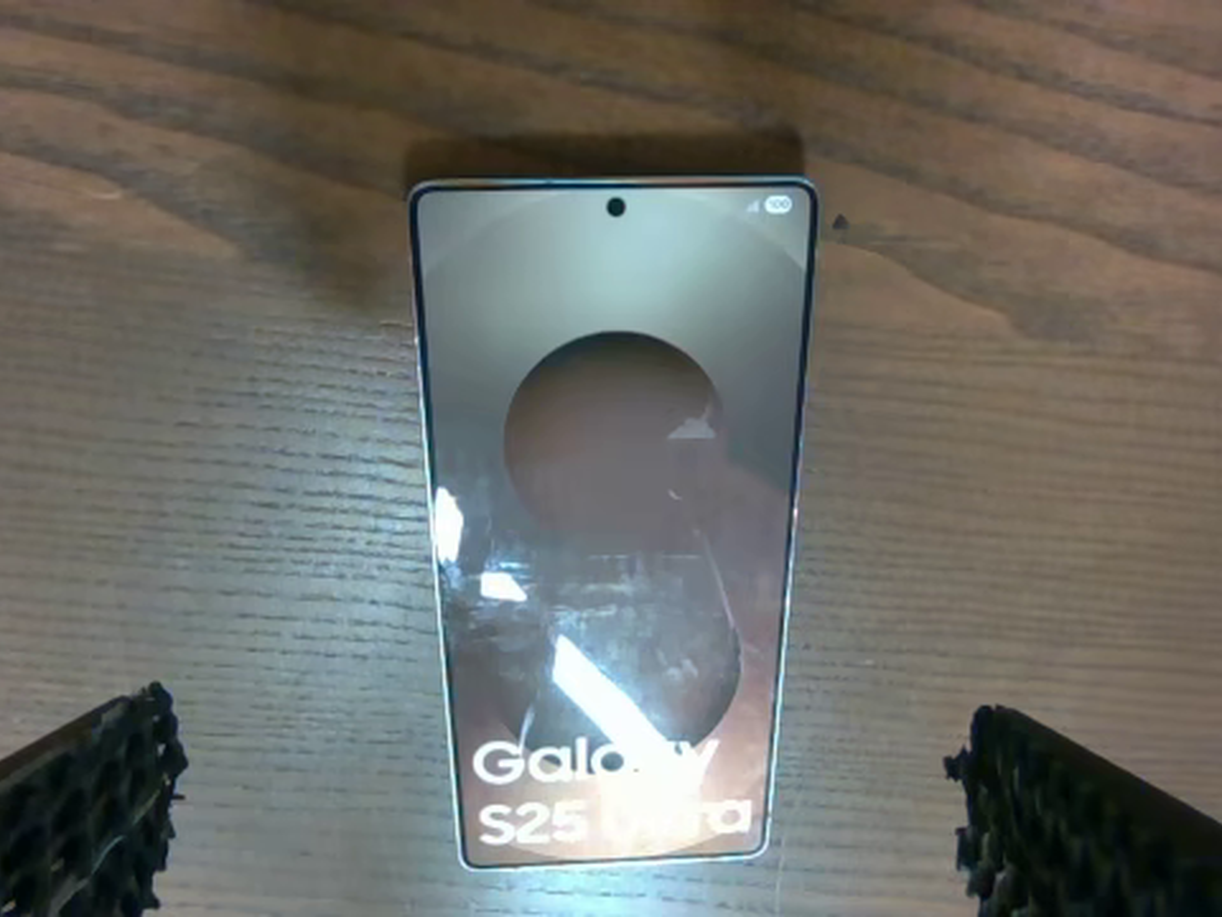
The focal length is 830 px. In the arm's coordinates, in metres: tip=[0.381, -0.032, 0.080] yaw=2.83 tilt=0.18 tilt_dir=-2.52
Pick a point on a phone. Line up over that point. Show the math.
Phone: pixel (617, 291)
Where the gripper would land: (540, 505)
Offset right in the image ≈ 0.014 m
Offset up in the image ≈ 0.043 m
Image right, in the arm's axes = (cos(yaw), sin(yaw)) = (cos(2.83), sin(2.83)) = (-0.952, 0.307)
Image up, in the arm's axes = (-sin(yaw), cos(yaw)) = (-0.307, -0.952)
Move = offset right × image right + offset up × image up = 0.014 × (-0.952, 0.307) + 0.043 × (-0.307, -0.952) = (-0.027, -0.037) m
Target = tip + move = (0.381, -0.032) + (-0.027, -0.037) = (0.354, -0.069) m
Distance to move = √((-0.027)² + (-0.037)²) = 0.046 m
Lined up already (within 0.02 m)? 0.046 ≥ 0.02, so no
